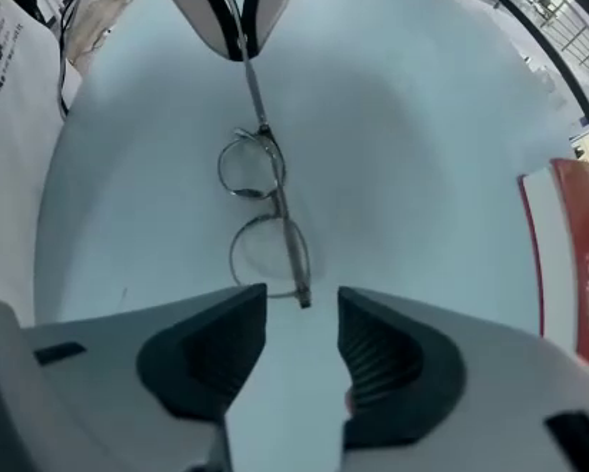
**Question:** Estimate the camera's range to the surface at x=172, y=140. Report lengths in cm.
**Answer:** approx. 16.6 centimetres

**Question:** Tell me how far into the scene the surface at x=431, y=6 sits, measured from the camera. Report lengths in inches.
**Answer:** approx. 8.4 inches

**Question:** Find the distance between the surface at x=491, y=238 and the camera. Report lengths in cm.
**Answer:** approx. 17.3 centimetres

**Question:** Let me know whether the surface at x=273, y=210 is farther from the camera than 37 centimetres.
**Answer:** no

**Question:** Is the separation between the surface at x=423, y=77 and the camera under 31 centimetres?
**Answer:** yes

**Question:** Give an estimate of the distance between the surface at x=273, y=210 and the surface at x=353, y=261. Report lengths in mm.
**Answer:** approx. 73 millimetres

